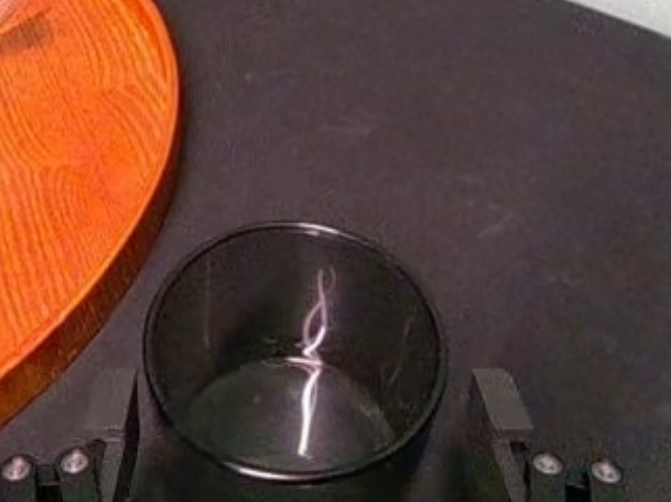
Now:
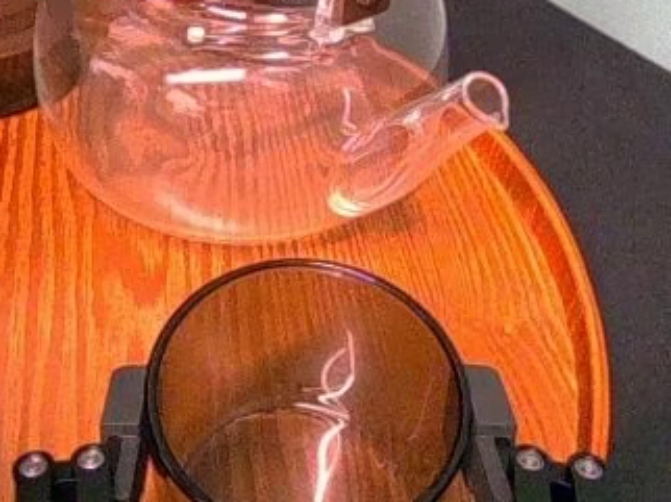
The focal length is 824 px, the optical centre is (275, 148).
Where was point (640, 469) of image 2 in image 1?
[220, 154]
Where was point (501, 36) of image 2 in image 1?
out of view
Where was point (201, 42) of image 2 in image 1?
out of view
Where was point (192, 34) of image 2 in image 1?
out of view
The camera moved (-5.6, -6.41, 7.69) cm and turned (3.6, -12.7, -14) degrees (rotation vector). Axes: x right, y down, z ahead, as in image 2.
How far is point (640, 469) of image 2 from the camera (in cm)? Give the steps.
In image 1: (220, 154)
Lens distortion: small
Without the rotation = (220, 154) rotated by (-3.6, 12.7, 14) degrees = (396, 215)
Disparity in y = 215 - 469 = -254 px
Pixels from centre = 215 - 148 = 67 px
Depth = (focal length * move down - pixels from centre * move ahead) / disparity = (824 * (-6.41) - 67 * 7.69) / (-254) = (-5281.84 - 515.23) / (-254) = -5797.07 / (-254) = 22.8 cm
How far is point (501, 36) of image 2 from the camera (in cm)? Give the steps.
In image 1: out of view, so can't triangulate
Estimated depth ~ 39.6 cm
